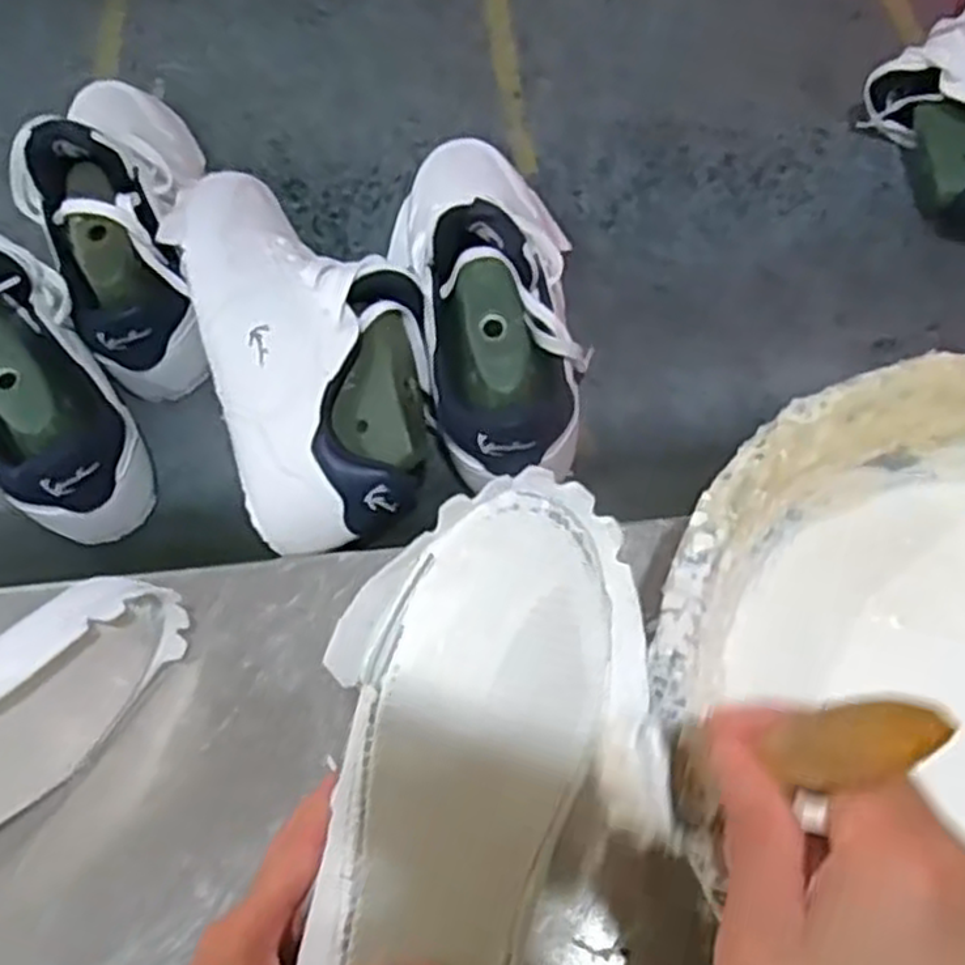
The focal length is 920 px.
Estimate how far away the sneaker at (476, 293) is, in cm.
55.9
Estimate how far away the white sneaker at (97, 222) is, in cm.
60.8
